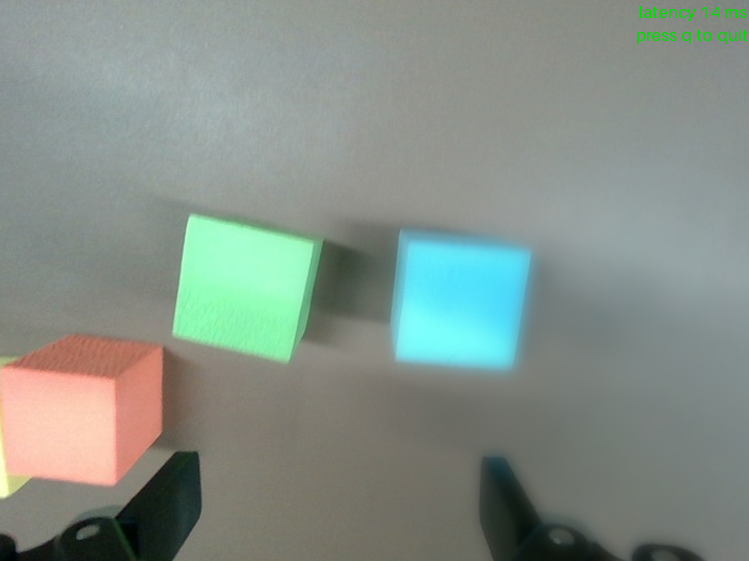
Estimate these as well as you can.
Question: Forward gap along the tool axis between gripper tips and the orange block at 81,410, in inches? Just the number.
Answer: 3.2

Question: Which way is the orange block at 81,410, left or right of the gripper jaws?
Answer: left

